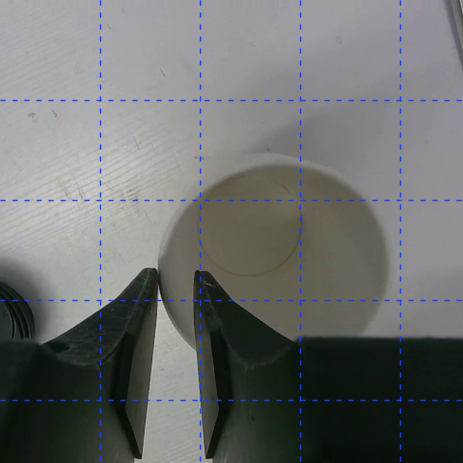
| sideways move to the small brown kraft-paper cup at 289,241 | 2.6 inches to the right |
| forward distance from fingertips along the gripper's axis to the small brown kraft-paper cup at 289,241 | 2.1 inches |
